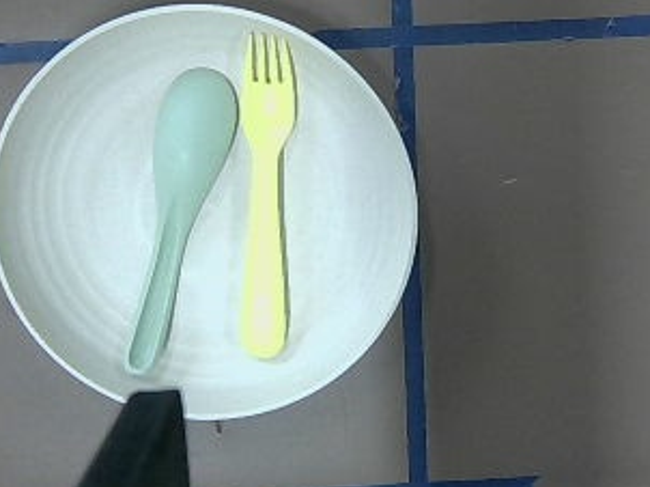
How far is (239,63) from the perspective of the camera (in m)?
0.478

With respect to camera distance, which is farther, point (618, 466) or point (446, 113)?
point (618, 466)

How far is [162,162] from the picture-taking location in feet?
1.582

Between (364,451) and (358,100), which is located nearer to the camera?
(358,100)

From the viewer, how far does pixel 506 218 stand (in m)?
0.498

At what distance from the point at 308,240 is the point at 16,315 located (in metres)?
0.151

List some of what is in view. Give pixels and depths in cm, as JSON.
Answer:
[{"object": "pale-yellow fork", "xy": [267, 195], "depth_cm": 48.4}]

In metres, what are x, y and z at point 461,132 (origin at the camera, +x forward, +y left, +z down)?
(0.487, -0.067, -0.054)

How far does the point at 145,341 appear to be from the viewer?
1.687 ft

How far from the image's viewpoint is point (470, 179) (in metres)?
0.494

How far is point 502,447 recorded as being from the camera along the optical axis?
530 mm

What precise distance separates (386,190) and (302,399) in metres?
0.121

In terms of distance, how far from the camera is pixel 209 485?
54.3 cm

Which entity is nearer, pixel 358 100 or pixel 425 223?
pixel 358 100

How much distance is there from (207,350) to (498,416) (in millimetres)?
153

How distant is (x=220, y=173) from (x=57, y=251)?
8.7 cm

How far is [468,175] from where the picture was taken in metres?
0.493

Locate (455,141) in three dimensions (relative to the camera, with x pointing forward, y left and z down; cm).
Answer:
(48.9, -6.4, -5.0)
